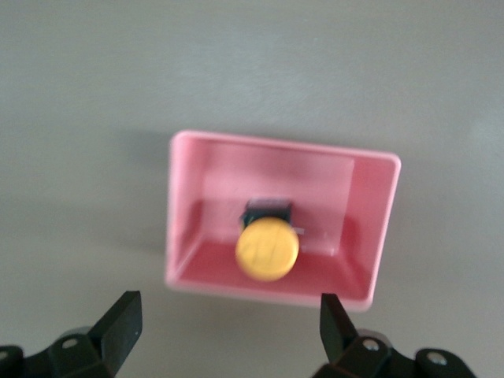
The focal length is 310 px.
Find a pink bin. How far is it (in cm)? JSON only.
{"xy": [340, 189], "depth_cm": 26.4}
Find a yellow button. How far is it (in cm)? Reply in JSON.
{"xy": [268, 243], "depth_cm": 19.9}
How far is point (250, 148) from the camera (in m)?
0.258
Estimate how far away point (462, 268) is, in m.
0.276
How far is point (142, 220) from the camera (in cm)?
27.6
